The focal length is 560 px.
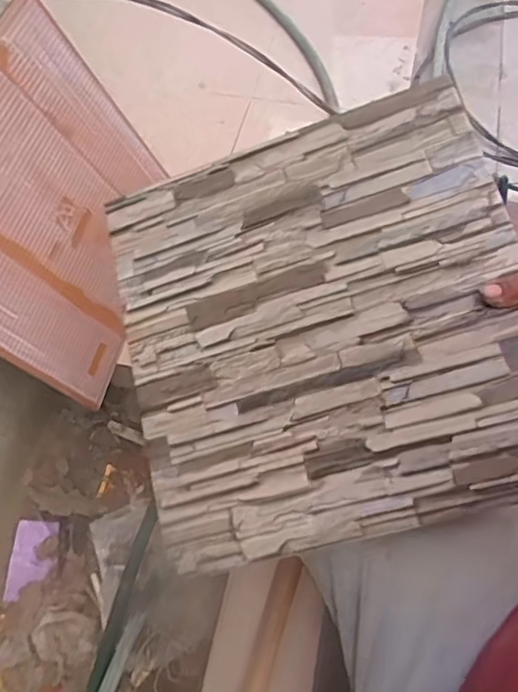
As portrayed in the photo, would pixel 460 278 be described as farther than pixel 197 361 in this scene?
No

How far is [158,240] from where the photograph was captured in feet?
1.952

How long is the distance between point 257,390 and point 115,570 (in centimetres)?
48.9

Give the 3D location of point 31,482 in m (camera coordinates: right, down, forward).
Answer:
(-0.344, 0.201, 0.896)

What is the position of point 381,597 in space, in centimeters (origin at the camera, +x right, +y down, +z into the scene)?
(11.2, 22.2, 53.7)

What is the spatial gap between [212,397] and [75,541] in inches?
18.86

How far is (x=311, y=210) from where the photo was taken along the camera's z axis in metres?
0.546

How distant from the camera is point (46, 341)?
2.347ft

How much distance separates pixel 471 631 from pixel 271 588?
12.33 inches

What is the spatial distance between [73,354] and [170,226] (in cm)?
26.0

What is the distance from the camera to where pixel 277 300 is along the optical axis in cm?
55.0

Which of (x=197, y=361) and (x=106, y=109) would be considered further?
(x=106, y=109)

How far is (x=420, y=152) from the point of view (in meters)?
0.526

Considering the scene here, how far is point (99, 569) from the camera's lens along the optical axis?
2.892ft

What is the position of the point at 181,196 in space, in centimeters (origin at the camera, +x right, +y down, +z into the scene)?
(-8.3, -16.3, 59.0)

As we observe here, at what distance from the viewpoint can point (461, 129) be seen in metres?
0.514

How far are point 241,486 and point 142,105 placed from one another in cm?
77.7

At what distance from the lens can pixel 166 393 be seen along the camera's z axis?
0.574m

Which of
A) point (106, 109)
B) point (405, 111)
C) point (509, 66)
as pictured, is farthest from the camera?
point (509, 66)

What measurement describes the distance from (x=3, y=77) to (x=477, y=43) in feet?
3.532

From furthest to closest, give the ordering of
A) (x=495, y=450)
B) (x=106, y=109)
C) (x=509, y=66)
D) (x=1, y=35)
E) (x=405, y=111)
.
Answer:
(x=509, y=66) → (x=106, y=109) → (x=1, y=35) → (x=405, y=111) → (x=495, y=450)

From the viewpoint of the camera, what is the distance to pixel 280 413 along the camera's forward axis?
540 millimetres
